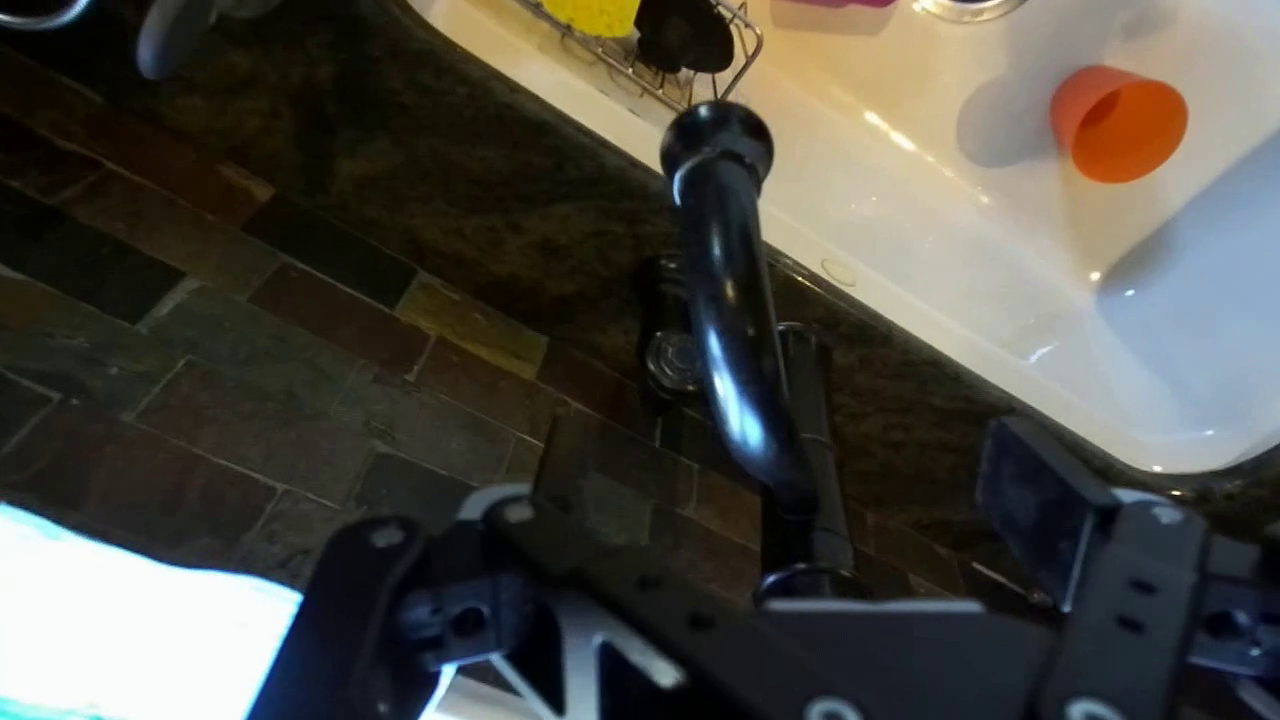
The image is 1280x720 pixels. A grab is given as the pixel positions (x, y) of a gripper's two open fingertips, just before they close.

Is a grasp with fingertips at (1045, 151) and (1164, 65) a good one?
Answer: Yes

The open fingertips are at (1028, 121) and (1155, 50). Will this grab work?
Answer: No

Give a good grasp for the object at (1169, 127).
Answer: [[1065, 173], [1168, 70]]

